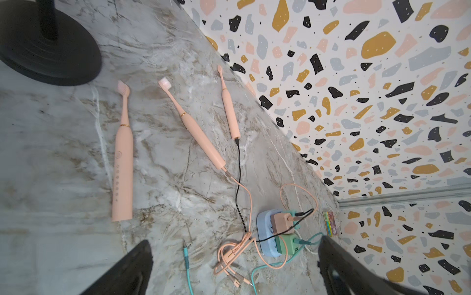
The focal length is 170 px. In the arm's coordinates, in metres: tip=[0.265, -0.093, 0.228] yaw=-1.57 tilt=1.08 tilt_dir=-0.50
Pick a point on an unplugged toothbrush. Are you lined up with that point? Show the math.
Unplugged toothbrush: at (122, 158)
Where the gripper would land if it went straight down: (133, 237)
Error right in the image ≈ -0.041 m
Error up in the image ≈ 0.099 m
Image right, in the arm's axes = (cos(yaw), sin(yaw)) = (cos(-1.57), sin(-1.57)) = (0.001, -1.000)
Image up, in the arm's axes = (-sin(yaw), cos(yaw)) = (1.000, 0.001)
Move = error right × image right + error up × image up = -0.041 × (0.001, -1.000) + 0.099 × (1.000, 0.001) = (0.099, 0.041) m
Target = tip + move = (0.265, -0.093) + (0.099, 0.041) = (0.364, -0.052) m
Distance to move = √(0.099² + 0.041²) = 0.107 m
Lined up (within 0.02 m)? 0.107 ≥ 0.02, so no
